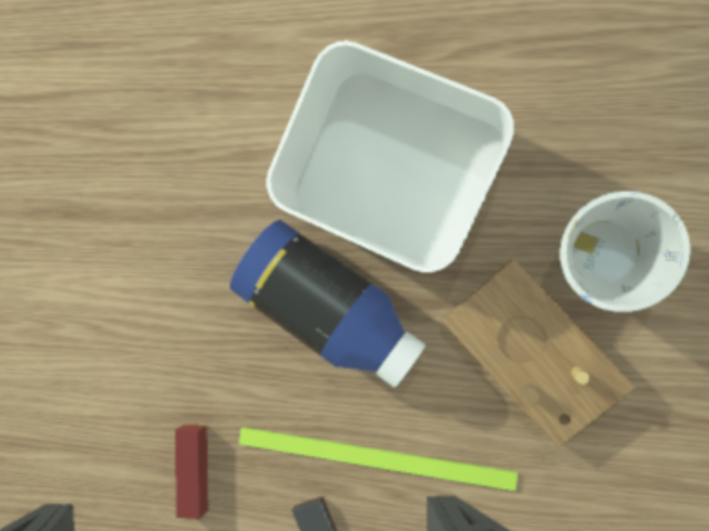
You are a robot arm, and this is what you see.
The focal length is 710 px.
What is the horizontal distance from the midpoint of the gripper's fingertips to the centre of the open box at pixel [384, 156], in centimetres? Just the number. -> 10.8
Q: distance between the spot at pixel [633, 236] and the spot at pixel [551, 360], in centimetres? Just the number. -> 8.2
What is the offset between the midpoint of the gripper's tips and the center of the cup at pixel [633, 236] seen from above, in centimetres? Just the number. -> 13.5
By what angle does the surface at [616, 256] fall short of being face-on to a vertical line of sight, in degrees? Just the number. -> 0
